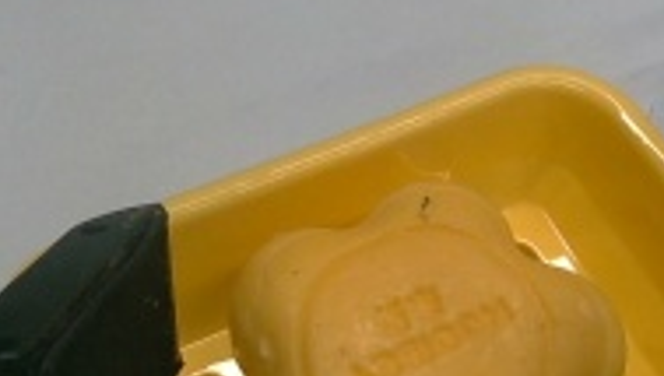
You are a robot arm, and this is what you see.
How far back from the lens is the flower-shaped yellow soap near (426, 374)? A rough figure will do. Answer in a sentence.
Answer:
Along the camera's viewing axis, the flower-shaped yellow soap near (426, 374) is 11 centimeters out.
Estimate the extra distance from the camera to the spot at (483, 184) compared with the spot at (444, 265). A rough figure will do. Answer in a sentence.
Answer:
The extra depth of the spot at (483, 184) over the spot at (444, 265) is 4 centimeters.
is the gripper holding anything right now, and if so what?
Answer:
nothing that i can see
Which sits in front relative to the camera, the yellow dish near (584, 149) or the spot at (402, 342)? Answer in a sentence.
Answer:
Between the yellow dish near (584, 149) and the spot at (402, 342), the one closer to the camera is the spot at (402, 342).
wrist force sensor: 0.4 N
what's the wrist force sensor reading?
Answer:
0.4 N
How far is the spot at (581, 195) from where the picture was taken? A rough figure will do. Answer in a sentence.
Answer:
From the viewpoint of this photo, the spot at (581, 195) is 16 centimeters away.
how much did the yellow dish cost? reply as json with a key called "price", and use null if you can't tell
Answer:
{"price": null}
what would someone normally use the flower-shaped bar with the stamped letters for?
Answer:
washing hands or body
